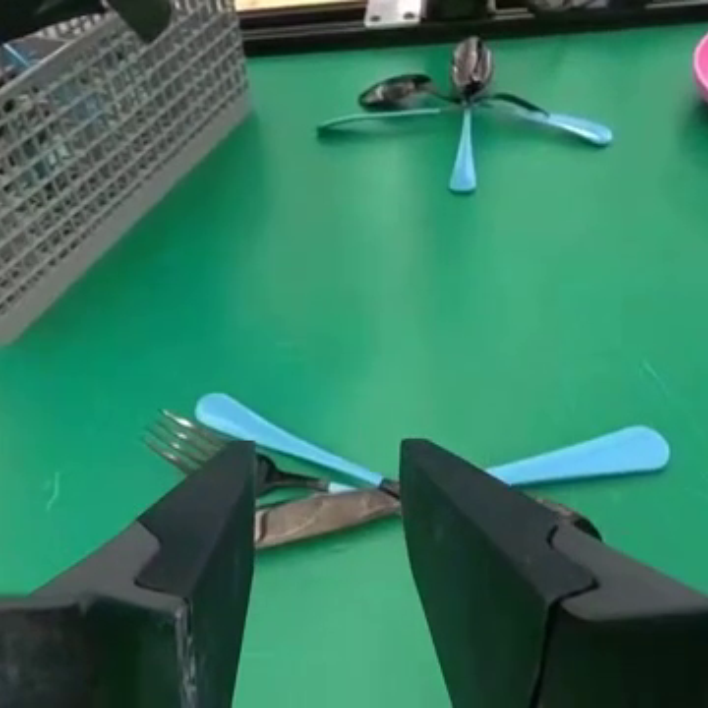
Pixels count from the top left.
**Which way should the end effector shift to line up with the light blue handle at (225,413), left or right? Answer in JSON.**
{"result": "left"}

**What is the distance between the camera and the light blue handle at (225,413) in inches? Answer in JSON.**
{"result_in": 13.3}

